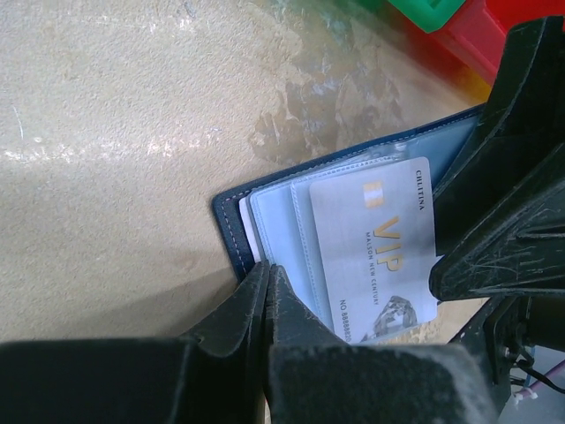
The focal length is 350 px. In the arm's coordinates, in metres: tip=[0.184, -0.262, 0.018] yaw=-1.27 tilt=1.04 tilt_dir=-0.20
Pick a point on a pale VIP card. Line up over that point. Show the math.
Pale VIP card: pixel (373, 214)
Going straight down, the gripper lands at: (258, 269)
Error right in the image ≈ 0.036 m
Error up in the image ≈ 0.025 m
Image right, in the arm's axes = (cos(yaw), sin(yaw)) = (cos(-1.27), sin(-1.27)) = (0.296, -0.955)
Image up, in the arm's axes = (-sin(yaw), cos(yaw)) = (0.955, 0.296)
Move = error right × image right + error up × image up = 0.036 × (0.296, -0.955) + 0.025 × (0.955, 0.296) = (0.035, -0.027) m
New position = tip + move = (0.184, -0.262) + (0.035, -0.027) = (0.219, -0.289) m
Distance to move = √(0.035² + (-0.027)²) = 0.044 m
Lined up already (within 0.02 m)? 0.044 ≥ 0.02, so no
